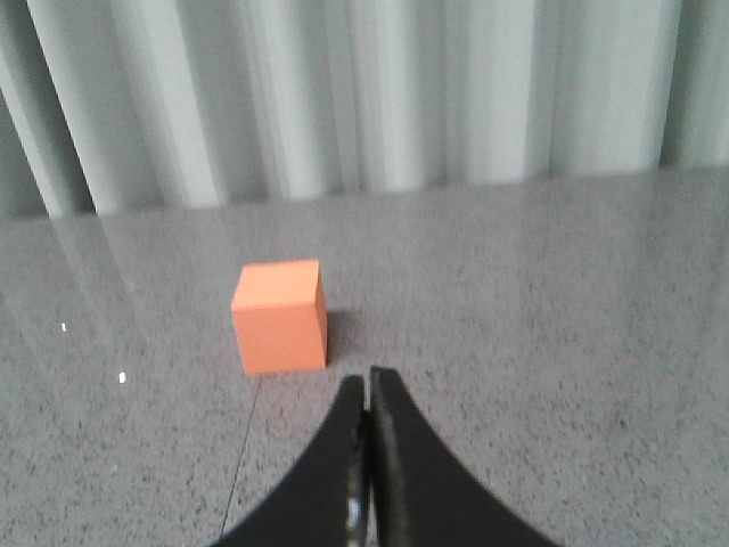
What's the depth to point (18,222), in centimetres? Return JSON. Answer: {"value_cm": 72.9}
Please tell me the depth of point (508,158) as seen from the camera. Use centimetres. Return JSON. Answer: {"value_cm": 70.7}
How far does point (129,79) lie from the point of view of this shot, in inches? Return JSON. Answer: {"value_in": 26.8}
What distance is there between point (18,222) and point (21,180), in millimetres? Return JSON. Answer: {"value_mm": 57}
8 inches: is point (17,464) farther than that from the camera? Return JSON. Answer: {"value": true}
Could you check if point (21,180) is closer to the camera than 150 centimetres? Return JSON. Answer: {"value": true}
